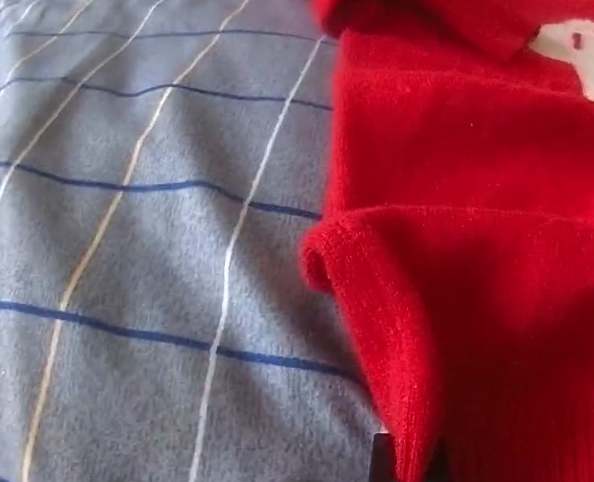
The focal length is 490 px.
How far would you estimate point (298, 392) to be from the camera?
0.119m

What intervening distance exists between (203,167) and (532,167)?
0.366 feet

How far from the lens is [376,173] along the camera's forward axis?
0.152 m

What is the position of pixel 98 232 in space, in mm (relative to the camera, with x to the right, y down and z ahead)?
(-64, -5, 149)

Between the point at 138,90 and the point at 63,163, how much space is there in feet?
0.149

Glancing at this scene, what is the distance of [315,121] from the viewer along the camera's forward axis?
0.176 meters

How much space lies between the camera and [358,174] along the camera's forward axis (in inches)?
5.94

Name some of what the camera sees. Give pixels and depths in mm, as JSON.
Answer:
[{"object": "red knitted sweater", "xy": [571, 241], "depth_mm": 110}]

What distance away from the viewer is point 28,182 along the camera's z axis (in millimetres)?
163

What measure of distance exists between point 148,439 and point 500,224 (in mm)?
104

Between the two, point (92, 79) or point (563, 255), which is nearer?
point (563, 255)

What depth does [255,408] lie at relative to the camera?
11.8cm

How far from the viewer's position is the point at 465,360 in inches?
4.20

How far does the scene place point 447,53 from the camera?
0.661ft

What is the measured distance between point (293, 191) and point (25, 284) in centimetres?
9.0

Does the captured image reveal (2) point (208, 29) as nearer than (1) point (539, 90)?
No

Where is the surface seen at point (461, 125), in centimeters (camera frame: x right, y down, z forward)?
(5.4, -4.1, 15.8)

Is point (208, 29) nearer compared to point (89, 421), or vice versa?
point (89, 421)
